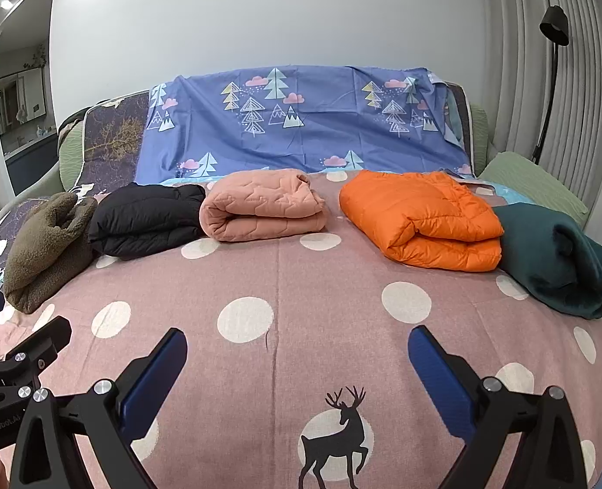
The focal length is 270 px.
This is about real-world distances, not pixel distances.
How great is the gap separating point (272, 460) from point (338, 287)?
0.745ft

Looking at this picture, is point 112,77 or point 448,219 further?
point 112,77

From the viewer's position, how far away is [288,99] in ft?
3.220

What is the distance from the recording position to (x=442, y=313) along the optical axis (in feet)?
0.969

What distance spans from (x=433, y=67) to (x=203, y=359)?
1.482 metres

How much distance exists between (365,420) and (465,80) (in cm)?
156.4

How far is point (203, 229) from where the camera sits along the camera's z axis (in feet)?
1.453

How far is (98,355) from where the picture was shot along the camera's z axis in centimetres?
25.5

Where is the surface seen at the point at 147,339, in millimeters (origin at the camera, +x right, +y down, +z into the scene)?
(-194, 118, 283)

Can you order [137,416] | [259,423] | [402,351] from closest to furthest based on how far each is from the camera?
[137,416] < [259,423] < [402,351]

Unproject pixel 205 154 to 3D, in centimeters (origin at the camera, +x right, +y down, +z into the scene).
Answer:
(-38.8, -36.8, 100.6)

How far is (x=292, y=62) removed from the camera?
3.300ft

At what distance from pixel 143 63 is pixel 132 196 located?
42.09 inches

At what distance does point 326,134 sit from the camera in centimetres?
100.5

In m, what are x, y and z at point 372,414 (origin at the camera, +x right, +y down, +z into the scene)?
(0.066, 0.155, 0.205)

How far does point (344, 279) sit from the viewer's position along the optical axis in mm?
357

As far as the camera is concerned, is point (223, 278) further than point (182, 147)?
No

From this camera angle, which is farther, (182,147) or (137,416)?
(182,147)

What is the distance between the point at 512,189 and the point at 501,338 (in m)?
0.746

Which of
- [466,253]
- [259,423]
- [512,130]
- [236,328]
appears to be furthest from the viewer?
[512,130]

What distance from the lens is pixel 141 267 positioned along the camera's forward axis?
0.402 meters

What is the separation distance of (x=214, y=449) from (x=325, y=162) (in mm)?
974

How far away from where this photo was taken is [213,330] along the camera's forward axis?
0.298 metres
